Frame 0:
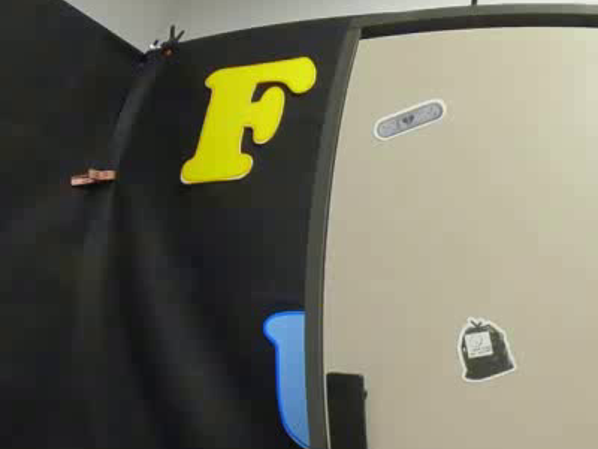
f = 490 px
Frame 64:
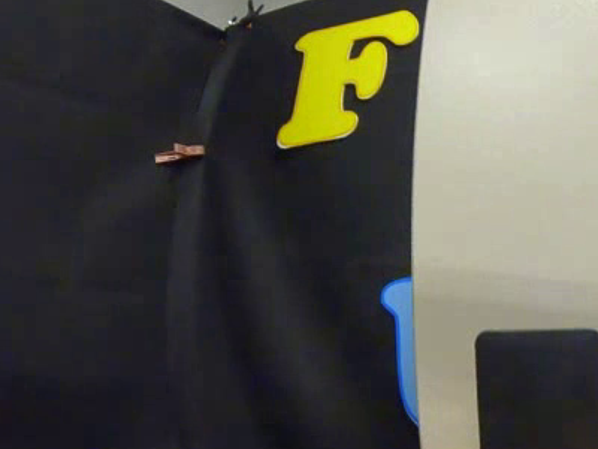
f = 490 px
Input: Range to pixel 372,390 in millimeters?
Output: 792 mm
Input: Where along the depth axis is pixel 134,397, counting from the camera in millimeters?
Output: 921 mm
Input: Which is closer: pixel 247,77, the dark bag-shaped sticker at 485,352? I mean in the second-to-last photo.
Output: The dark bag-shaped sticker at 485,352
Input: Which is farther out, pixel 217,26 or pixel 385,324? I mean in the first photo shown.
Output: Pixel 217,26
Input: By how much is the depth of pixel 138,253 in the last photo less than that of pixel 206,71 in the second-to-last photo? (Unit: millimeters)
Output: 184 mm
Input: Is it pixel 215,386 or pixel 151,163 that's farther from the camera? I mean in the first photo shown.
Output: Pixel 151,163
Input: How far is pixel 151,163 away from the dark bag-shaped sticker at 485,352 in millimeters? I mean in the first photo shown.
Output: 1004 mm
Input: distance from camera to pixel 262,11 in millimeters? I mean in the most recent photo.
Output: 1159 mm
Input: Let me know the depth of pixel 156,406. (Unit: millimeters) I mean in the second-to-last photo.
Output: 1009 mm
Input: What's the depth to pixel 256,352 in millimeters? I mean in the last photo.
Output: 920 mm
